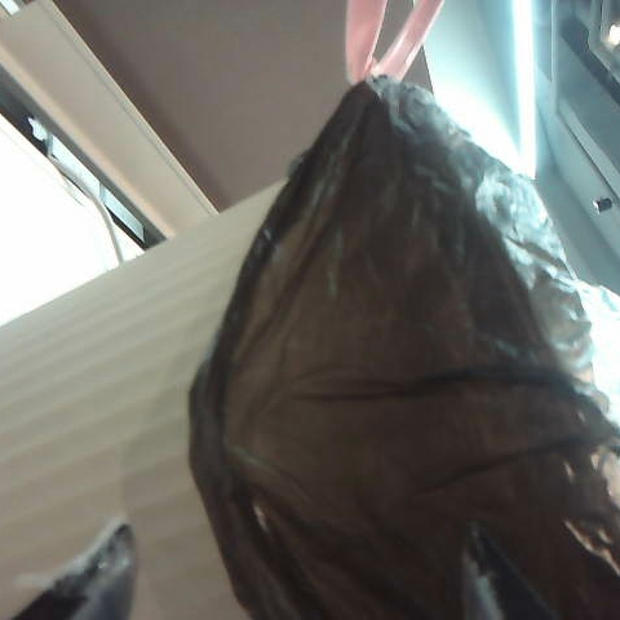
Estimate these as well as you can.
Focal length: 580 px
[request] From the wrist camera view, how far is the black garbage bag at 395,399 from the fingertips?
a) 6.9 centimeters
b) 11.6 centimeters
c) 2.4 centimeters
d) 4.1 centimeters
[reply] d
